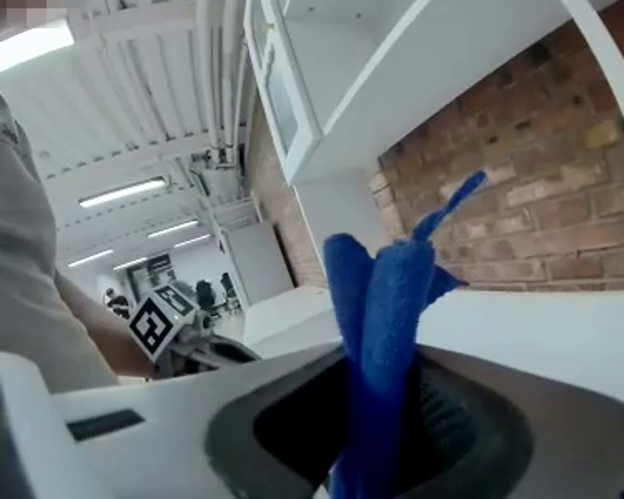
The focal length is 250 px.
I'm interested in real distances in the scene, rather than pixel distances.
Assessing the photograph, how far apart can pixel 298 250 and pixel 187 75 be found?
1.877 meters

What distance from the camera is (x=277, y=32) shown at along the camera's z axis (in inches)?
17.25

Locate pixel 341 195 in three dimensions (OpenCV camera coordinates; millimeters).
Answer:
(87, -162, 742)

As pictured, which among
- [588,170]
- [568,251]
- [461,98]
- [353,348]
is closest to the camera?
[353,348]

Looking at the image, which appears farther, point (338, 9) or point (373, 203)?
point (373, 203)

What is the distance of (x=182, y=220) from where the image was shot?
4831mm

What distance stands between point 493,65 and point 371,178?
0.600 meters

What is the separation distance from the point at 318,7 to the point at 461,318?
82.1 centimetres

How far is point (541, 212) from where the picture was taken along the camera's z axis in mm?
347

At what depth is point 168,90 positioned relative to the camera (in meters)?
2.049

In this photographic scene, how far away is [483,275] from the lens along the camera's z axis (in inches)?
21.38

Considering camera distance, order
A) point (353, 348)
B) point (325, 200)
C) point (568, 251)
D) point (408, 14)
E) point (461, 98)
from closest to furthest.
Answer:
point (353, 348)
point (408, 14)
point (568, 251)
point (461, 98)
point (325, 200)

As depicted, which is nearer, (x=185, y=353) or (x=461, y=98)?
(x=185, y=353)

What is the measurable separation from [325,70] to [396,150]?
0.337 metres

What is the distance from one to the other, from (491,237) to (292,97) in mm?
544

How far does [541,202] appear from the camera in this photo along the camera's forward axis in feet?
1.116

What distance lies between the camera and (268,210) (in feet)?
9.536

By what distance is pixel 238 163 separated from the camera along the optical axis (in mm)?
3439

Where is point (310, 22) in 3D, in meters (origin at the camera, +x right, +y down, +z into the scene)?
(-0.034, -0.508, 0.443)

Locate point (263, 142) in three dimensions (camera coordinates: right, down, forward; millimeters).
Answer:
(-467, -950, 2184)

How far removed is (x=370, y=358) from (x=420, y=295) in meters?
0.031

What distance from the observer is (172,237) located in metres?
4.856

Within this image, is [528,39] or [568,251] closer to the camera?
[528,39]
